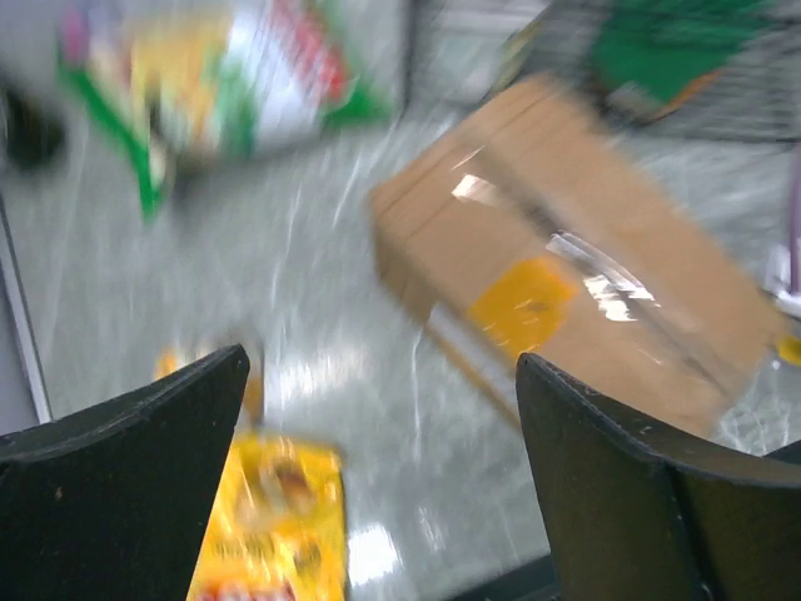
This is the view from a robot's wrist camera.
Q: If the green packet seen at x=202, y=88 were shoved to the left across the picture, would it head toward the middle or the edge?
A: the edge
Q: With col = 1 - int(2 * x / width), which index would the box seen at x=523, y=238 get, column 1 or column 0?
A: column 0
